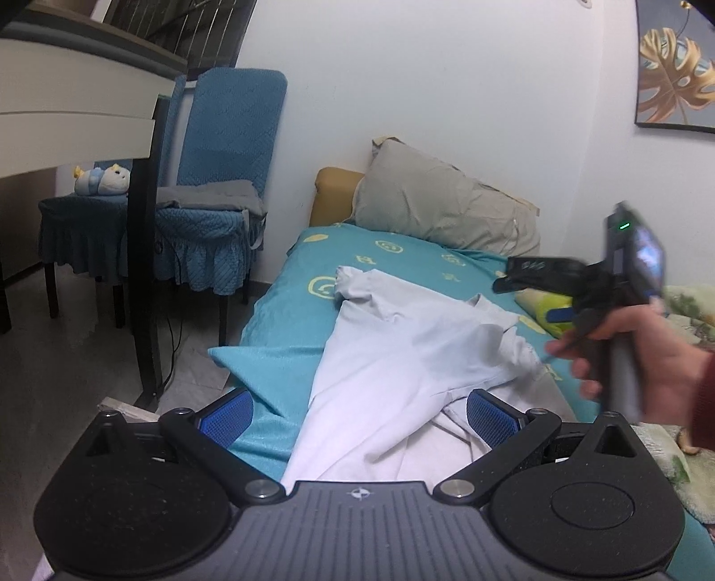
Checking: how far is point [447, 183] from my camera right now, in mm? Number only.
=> 1029
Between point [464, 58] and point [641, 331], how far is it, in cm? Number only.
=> 130.6
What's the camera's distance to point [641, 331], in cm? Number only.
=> 19.9
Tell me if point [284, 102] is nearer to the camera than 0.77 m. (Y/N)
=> N
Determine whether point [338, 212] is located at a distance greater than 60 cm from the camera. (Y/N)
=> Y
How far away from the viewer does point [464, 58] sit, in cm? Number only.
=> 99.1
